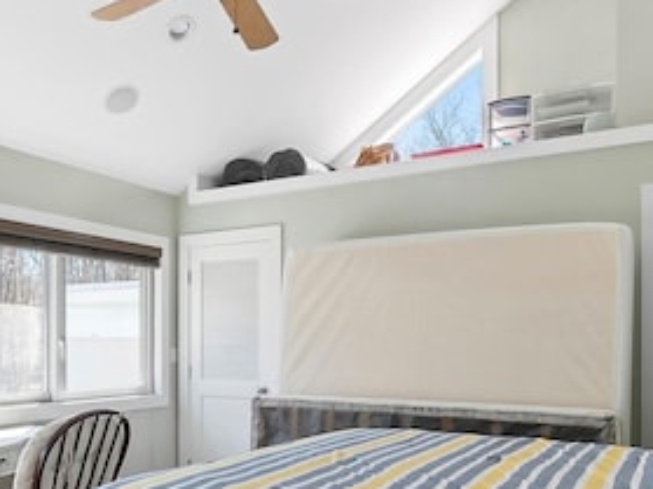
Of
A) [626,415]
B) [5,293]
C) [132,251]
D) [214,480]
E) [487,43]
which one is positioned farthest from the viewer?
[487,43]

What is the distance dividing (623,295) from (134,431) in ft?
10.7

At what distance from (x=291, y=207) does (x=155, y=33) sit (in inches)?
56.4

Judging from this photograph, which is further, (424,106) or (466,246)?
(424,106)

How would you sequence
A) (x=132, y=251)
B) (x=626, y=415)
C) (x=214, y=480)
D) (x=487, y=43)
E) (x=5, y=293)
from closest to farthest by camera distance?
1. (x=214, y=480)
2. (x=626, y=415)
3. (x=5, y=293)
4. (x=132, y=251)
5. (x=487, y=43)

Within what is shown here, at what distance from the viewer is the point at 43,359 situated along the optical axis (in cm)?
423

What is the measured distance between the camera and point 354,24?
4.74 metres

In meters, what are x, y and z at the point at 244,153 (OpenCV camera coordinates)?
(-0.61, -0.64, 5.24)

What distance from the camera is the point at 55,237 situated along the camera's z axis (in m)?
4.27

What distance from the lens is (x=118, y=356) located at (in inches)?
189

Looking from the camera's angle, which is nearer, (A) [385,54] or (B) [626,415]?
(B) [626,415]

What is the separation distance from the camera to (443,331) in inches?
147

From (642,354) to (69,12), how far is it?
334cm

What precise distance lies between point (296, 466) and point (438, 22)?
400cm

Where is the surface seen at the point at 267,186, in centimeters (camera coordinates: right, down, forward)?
(-42, -38, 492)

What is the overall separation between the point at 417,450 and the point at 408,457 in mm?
167

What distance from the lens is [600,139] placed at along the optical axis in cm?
388

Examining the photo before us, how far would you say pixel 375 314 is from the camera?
396 cm

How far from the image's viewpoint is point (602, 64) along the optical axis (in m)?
5.26

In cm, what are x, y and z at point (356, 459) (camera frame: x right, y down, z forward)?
(10, 72, 225)

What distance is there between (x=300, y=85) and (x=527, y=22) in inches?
73.0

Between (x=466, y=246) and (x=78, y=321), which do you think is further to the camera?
(x=78, y=321)

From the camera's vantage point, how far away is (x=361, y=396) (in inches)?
152
